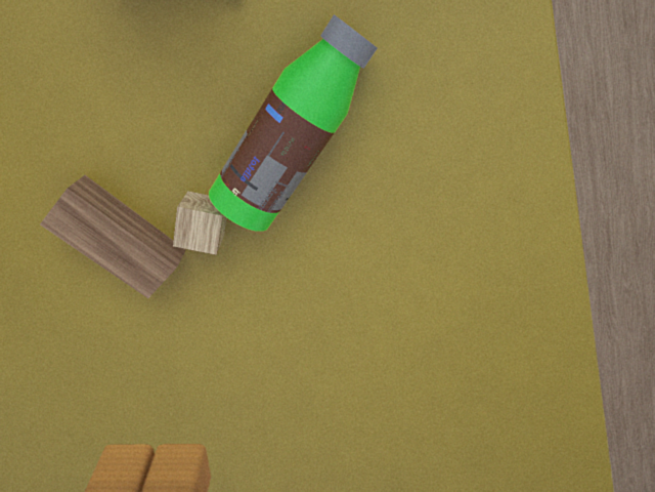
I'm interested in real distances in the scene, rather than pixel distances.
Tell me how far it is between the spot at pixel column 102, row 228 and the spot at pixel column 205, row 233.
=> ~0.066 meters
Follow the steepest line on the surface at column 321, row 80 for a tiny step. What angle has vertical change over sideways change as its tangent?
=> ~21°
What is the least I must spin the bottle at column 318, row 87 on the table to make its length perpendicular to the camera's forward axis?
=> ~55°
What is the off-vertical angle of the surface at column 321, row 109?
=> ~75°
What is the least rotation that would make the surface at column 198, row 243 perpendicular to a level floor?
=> ~90°
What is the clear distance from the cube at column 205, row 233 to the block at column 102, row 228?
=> ~0.013 meters
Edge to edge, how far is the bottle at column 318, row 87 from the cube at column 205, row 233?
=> ~0.008 meters
